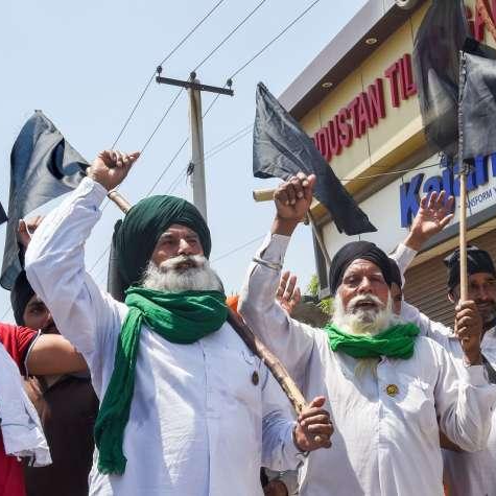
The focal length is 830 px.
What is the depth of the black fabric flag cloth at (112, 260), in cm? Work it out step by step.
Endpoints: (116, 220), (116, 300)
Physical size: about 35.6 cm
Size in the image = 300 - 220 = 80 px
Distance from the camera = focal length * physical size / size in the image = 830 * 35.6 / 80 = 369.4 cm
